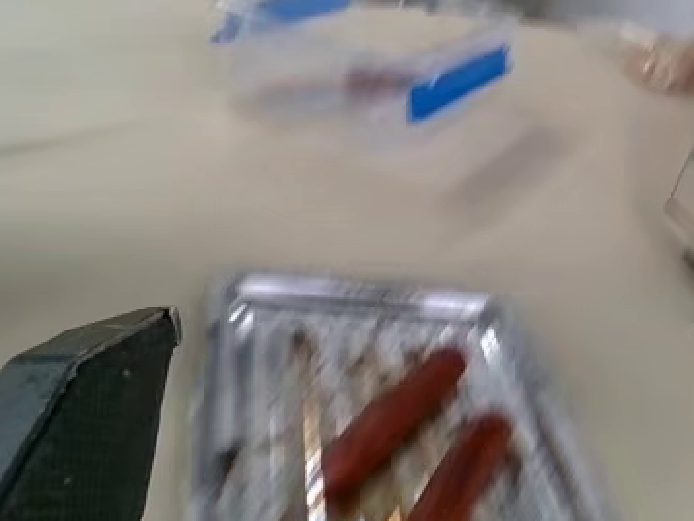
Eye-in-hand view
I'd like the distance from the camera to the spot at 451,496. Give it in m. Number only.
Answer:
0.248
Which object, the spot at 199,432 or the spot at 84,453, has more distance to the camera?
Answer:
spot at 199,432
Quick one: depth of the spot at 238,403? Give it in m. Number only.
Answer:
0.285
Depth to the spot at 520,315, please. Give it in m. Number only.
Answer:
0.373
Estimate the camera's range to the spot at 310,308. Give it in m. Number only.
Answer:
0.342
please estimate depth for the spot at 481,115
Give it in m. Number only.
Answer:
0.594
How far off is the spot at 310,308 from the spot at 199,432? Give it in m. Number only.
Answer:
0.090
